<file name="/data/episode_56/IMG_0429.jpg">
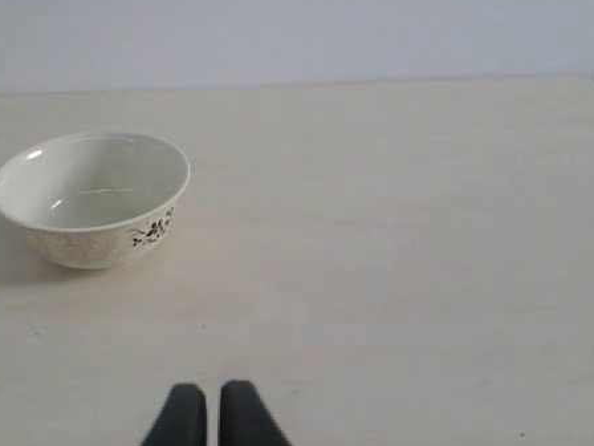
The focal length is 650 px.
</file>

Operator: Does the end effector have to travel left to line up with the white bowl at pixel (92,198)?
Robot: Yes
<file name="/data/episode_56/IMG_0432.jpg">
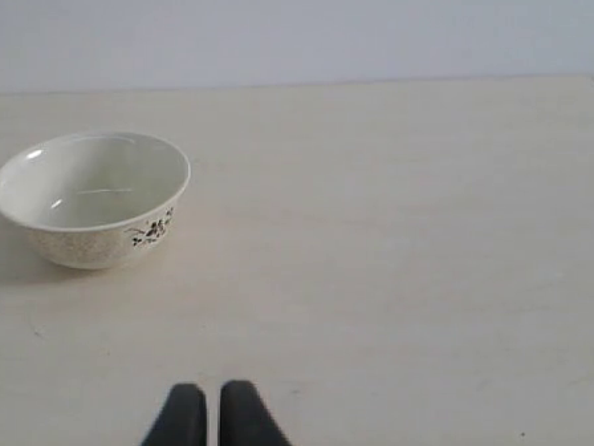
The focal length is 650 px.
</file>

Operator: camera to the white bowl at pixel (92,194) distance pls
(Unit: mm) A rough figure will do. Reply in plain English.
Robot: Close to 474 mm.
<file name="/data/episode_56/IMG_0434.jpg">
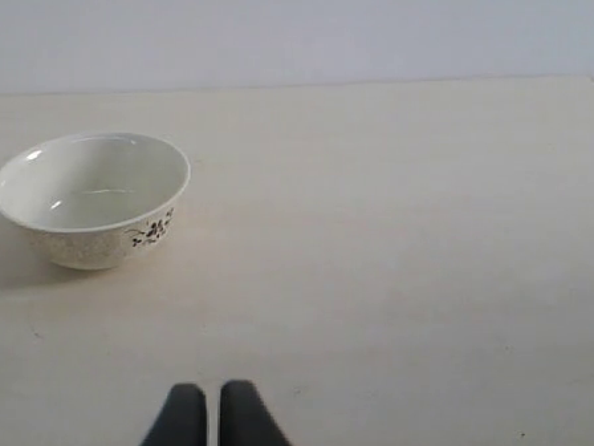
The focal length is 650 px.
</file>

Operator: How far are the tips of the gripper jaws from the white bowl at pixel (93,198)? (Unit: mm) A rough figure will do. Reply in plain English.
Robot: About 371 mm.
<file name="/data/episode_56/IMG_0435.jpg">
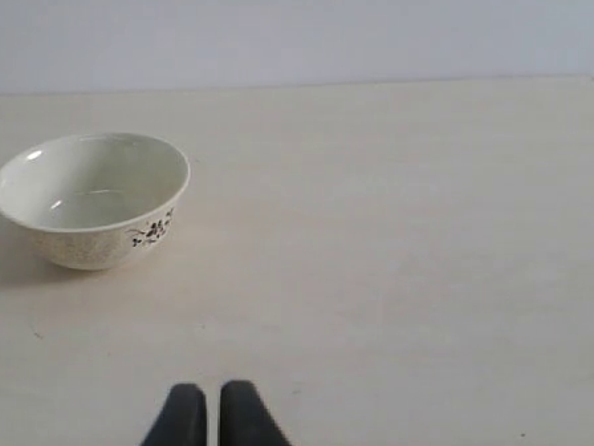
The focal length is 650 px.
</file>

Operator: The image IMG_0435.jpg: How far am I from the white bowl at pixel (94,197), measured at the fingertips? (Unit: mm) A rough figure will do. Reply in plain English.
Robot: 372 mm, roughly.
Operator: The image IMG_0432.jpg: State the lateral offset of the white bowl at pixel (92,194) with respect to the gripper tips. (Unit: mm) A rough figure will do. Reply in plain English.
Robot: Around 85 mm to the left.
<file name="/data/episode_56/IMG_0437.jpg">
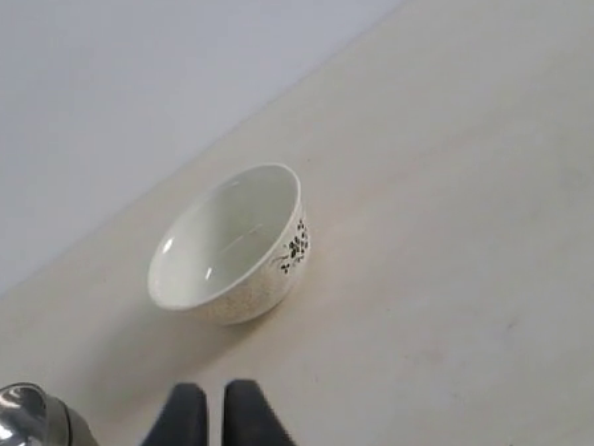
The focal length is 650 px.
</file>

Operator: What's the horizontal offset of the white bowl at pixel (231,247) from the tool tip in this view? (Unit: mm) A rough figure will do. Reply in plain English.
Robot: Around 16 mm to the right.
